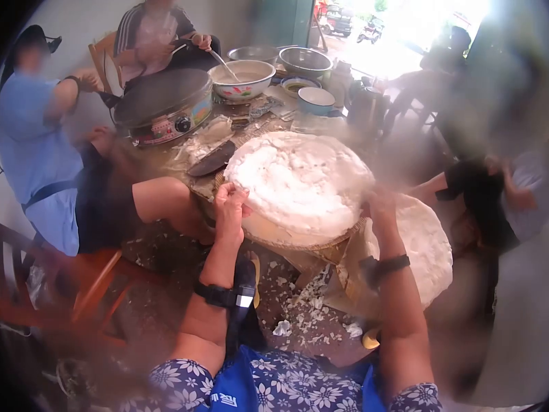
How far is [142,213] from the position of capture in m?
0.453

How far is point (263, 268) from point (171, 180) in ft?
1.862

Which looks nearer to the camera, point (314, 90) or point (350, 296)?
point (350, 296)

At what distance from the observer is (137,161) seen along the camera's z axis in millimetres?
621

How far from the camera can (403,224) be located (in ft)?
1.868

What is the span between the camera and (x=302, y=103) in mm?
755

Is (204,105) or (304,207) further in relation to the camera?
(204,105)

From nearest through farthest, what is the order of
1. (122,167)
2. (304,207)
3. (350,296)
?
(304,207) < (350,296) < (122,167)

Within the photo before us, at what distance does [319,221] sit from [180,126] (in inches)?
19.34

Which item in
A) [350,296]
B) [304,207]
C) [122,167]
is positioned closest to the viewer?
[304,207]

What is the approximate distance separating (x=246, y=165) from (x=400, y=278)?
40.9cm

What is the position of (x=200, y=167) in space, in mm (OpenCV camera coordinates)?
(-208, -107, 554)

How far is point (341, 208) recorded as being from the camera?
44.5 cm

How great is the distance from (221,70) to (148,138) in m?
0.482

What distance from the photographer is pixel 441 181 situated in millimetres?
780

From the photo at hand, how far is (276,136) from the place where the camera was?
1.957ft

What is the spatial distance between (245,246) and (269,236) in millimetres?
492

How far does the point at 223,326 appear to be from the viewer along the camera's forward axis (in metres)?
0.308

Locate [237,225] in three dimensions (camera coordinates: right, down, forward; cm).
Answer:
(-6.5, 3.4, 37.1)

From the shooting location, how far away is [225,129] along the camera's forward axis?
2.092 ft

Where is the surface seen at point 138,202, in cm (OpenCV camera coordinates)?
(-33.7, -0.8, 44.2)

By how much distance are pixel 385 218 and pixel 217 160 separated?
0.447m

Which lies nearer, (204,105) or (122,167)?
(204,105)
